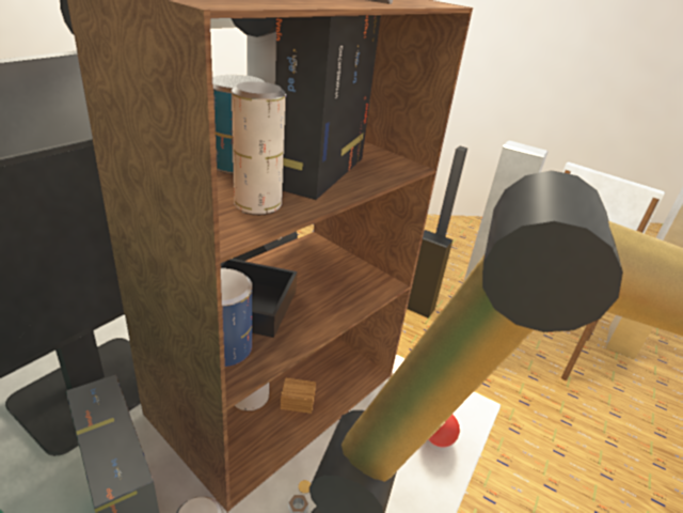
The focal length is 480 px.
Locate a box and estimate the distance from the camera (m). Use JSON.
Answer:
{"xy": [323, 96], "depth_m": 0.521}

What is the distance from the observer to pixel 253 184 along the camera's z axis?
517 millimetres

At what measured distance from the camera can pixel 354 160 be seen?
68.5cm

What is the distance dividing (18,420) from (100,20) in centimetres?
64.7

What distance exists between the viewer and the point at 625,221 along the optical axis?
2.212 meters

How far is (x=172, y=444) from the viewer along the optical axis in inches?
29.91

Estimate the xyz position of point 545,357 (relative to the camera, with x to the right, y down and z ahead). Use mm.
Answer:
(1008, 497, 2391)

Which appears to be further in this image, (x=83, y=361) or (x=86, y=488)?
(x=83, y=361)

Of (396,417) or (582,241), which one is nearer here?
(582,241)

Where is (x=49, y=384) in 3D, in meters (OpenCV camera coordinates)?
(-0.504, 0.220, 0.837)

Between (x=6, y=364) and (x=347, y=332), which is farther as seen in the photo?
(x=347, y=332)

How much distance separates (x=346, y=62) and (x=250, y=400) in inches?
21.97

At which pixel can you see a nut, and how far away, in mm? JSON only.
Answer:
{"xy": [298, 500], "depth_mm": 711}

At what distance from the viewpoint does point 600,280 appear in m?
0.312

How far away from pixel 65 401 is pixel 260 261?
398 mm

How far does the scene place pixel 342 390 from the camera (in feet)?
2.942

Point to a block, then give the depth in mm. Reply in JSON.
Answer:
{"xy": [298, 395], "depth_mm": 833}

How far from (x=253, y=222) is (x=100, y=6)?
243mm

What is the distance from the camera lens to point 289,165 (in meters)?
0.578

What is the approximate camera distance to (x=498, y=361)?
39.8 centimetres
